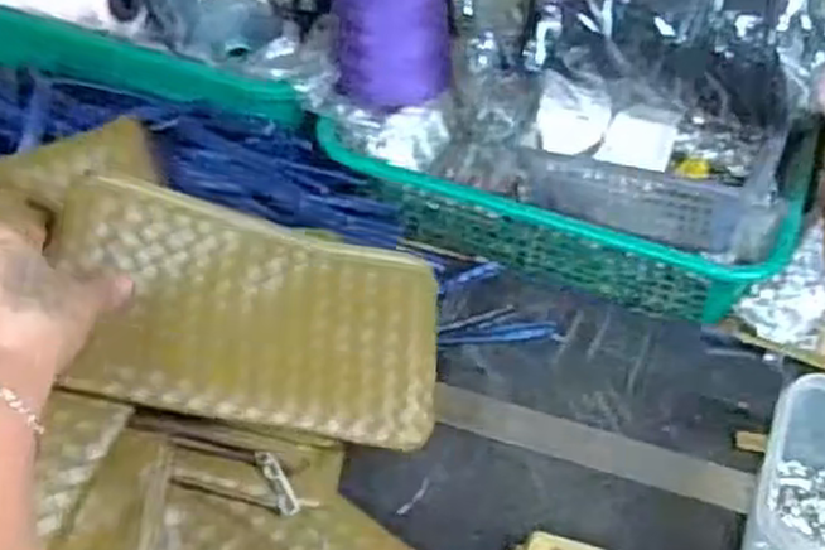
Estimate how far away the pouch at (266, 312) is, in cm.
51.4
